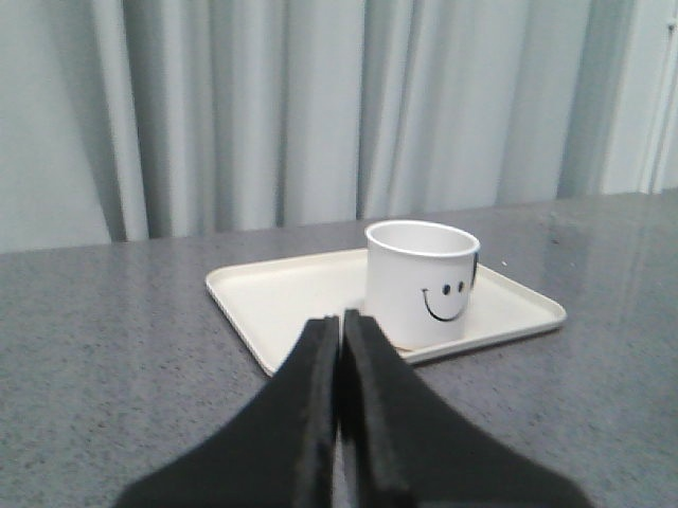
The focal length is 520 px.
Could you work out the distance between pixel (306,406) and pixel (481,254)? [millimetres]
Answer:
636 mm
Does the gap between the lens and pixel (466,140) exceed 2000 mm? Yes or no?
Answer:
No
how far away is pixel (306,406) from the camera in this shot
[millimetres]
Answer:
78 mm
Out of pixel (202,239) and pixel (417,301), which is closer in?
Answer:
Pixel (417,301)
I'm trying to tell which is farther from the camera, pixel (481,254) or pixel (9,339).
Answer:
Pixel (481,254)
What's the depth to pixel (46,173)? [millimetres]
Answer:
580 mm
